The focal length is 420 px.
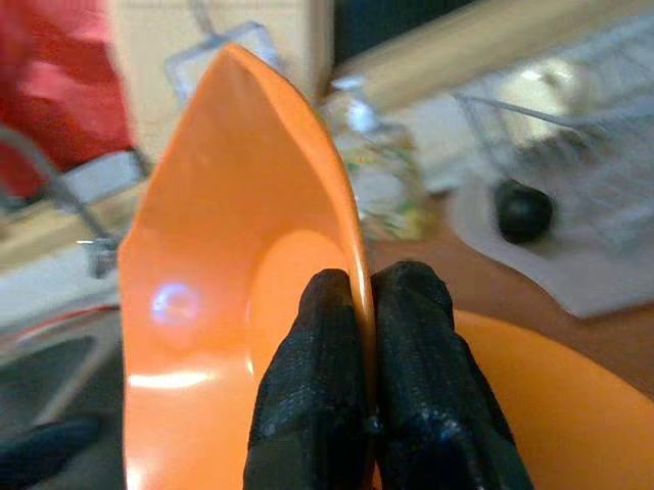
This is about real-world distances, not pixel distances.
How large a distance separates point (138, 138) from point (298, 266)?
0.507m

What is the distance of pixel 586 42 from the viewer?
473 millimetres

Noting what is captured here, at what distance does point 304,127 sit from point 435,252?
341 millimetres

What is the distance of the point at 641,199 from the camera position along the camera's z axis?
0.311 m

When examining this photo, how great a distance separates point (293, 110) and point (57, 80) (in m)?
0.655

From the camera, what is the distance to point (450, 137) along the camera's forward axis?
0.526 m

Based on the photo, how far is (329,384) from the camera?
0.061 m

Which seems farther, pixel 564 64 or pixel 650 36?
pixel 650 36

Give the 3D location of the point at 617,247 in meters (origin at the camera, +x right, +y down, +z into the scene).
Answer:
(0.208, 0.004, 0.292)

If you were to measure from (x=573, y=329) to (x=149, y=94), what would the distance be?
55.0 cm

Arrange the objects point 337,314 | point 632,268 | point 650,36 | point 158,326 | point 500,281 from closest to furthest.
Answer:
point 337,314, point 158,326, point 632,268, point 500,281, point 650,36

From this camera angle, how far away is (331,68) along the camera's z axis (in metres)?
0.559

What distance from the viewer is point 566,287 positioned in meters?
0.277

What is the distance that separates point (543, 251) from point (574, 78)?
175 millimetres

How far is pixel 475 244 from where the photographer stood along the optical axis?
36.5cm

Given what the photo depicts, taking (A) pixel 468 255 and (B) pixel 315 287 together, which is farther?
(A) pixel 468 255

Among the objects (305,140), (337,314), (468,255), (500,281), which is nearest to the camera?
(337,314)

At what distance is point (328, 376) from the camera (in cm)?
6.2

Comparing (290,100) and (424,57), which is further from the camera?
(424,57)

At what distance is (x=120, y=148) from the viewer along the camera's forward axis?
0.636 m

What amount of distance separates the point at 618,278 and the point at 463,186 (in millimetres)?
223

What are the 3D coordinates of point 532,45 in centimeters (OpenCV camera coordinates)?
(24.5, -23.3, 48.4)

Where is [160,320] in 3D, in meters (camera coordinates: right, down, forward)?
(-0.092, 0.044, 0.229)
